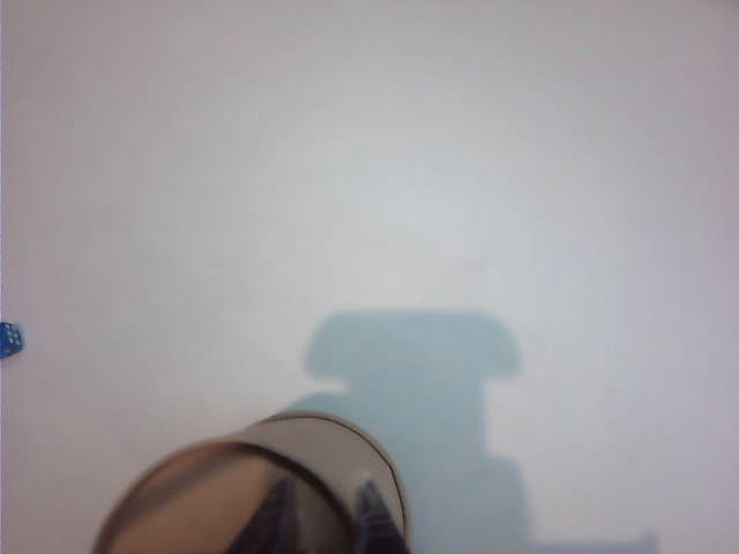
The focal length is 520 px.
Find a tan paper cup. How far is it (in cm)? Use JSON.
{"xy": [221, 491], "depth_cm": 10.5}
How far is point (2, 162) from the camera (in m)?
0.252
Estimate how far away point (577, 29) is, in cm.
27.6
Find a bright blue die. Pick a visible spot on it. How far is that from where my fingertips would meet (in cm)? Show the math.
Where the fingertips would meet: pixel (327, 479), depth: about 9.6 cm
Bright blue die: pixel (9, 339), depth: about 21.3 cm
Ahead = object depth - fingertip depth = 21.3 - 9.6 = 11.7 cm
Right of the fingertips: about -13.9 cm
Down from the fingertips: about -1.1 cm
Distance = sqrt(ahead^2 + right^2 + down^2) = sqrt(11.7^2 + (-13.9)^2 + (-1.1)^2) = 18.2 cm
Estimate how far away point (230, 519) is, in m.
0.102
